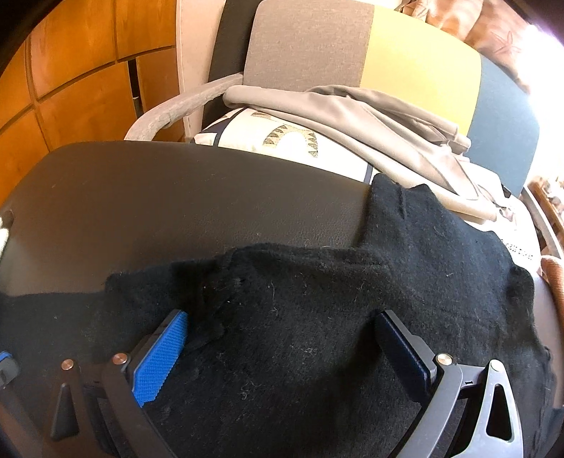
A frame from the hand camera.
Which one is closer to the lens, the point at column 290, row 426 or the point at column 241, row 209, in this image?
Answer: point at column 290, row 426
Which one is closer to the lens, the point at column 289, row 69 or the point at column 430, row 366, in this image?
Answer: point at column 430, row 366
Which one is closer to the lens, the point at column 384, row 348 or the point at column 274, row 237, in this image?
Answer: point at column 384, row 348
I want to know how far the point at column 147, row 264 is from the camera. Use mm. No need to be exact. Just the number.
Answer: 128
